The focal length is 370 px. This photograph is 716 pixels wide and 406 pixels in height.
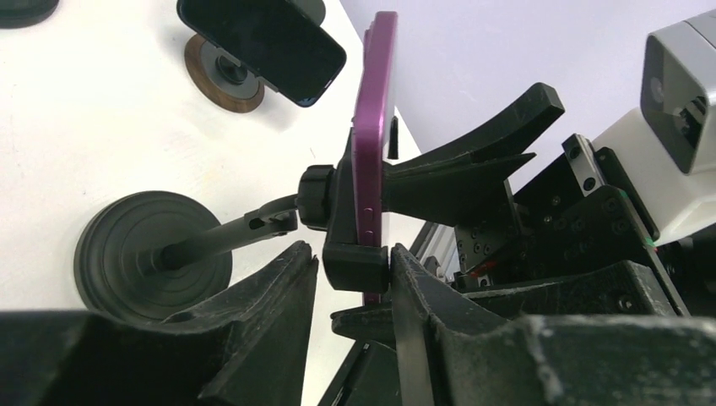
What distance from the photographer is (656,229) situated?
0.459 feet

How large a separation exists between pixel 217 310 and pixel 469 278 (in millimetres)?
171

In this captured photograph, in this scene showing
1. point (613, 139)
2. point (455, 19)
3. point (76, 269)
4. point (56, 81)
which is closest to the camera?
point (613, 139)

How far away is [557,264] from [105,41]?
380mm

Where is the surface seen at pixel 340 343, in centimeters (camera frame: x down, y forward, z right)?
(15.4, 41.3, -2.5)

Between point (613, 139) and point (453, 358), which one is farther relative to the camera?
point (613, 139)

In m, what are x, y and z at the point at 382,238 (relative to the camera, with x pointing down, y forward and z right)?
(0.011, 0.132, 0.007)

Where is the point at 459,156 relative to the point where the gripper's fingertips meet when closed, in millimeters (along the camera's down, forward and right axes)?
(-44, 49, 57)

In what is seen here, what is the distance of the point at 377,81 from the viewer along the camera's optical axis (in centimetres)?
10.4

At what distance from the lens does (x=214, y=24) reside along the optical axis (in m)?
0.316

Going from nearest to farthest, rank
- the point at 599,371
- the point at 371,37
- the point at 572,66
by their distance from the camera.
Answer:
1. the point at 599,371
2. the point at 371,37
3. the point at 572,66

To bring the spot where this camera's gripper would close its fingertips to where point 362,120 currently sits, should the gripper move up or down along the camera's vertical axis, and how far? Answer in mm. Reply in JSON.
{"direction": "up", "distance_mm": 39}

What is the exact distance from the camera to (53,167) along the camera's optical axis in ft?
0.832

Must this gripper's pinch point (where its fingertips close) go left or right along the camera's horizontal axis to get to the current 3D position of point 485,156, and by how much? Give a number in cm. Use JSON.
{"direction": "right", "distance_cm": 7.0}

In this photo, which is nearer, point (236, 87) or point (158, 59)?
point (158, 59)

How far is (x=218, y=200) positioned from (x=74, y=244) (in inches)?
4.71

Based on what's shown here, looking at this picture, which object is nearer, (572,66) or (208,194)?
(208,194)

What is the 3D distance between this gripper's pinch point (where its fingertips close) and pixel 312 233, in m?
0.289

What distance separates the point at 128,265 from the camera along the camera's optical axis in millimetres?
264

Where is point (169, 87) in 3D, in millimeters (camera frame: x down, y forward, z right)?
(-113, 343, -183)

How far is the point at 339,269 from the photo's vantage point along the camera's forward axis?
138mm

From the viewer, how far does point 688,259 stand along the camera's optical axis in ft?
0.587

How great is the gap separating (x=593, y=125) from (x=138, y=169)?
67.5 centimetres

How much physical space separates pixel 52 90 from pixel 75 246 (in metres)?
0.118

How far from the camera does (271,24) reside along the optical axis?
332 mm

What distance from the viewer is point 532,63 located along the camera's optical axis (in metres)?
0.621

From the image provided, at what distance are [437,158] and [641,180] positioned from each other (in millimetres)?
93
